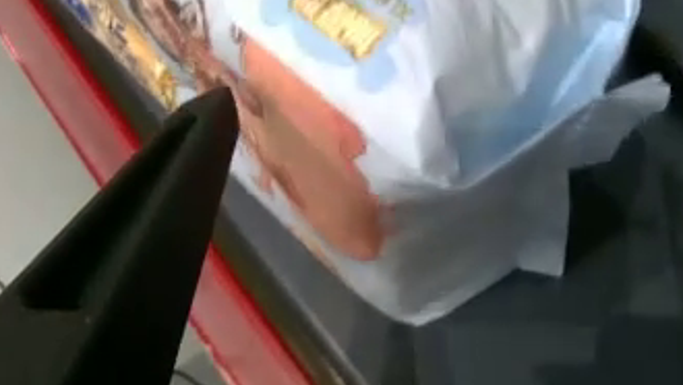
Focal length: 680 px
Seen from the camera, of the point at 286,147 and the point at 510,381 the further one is the point at 510,381.
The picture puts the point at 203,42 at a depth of 14 centimetres.
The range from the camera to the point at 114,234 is 9 centimetres.
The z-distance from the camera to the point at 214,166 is 12 centimetres.
